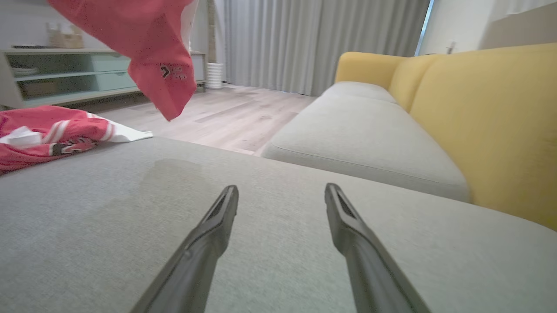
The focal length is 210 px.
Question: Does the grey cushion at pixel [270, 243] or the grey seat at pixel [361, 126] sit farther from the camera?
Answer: the grey seat

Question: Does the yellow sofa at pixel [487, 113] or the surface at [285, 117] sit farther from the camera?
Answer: the surface at [285, 117]

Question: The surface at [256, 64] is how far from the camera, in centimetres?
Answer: 362.6 cm

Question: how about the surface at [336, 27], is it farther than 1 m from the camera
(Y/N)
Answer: Y

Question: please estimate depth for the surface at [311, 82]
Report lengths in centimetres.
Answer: 343.9 cm

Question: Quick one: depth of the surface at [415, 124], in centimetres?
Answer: 90.7 cm

